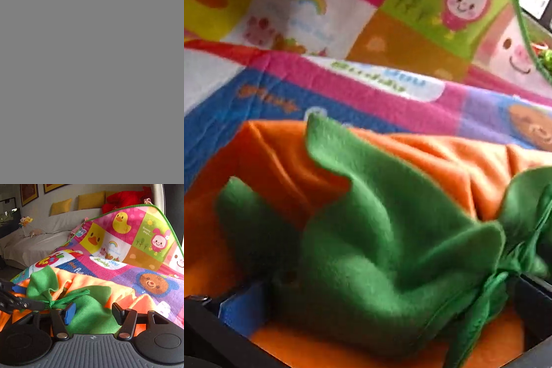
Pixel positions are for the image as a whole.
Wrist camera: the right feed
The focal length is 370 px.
In this picture, how far from the camera is the cartoon-print play mat at (x=305, y=7)? Answer in a sentence.
The estimated depth of the cartoon-print play mat at (x=305, y=7) from the camera is 51.6 centimeters.

Report the point-to-point distance between the cartoon-print play mat at (x=305, y=7) and point (x=373, y=175). Answer in a sentence.
The segment joining the cartoon-print play mat at (x=305, y=7) and point (x=373, y=175) has a length of 46.2 centimeters.

Say whether point (x=485, y=51) is located less than 100 centimeters from the camera that shot this. Yes or no?
Yes.

Which one's nearer, point (x=416, y=81) or point (x=373, y=175)? Answer in a sentence.
Of point (x=416, y=81) and point (x=373, y=175), the camera is closer to point (x=373, y=175).

whats closer to the camera point (x=335, y=171) or point (x=382, y=131)
Answer in a sentence.
Between point (x=335, y=171) and point (x=382, y=131), the lens is nearest to point (x=335, y=171).

Give me the range from the camera to point (x=190, y=315). Answer in a sentence.
Point (x=190, y=315) appears at a camera distance of 8.4 centimeters.

How far away from the viewer does point (x=316, y=24) sit? Answer in a sentence.
Looking through the camera, point (x=316, y=24) is about 53.3 centimeters away.

How far are point (x=316, y=24) and point (x=335, y=171) from each other? Answer in a sentence.
The Euclidean distance from point (x=316, y=24) to point (x=335, y=171) measures 45.8 centimeters.

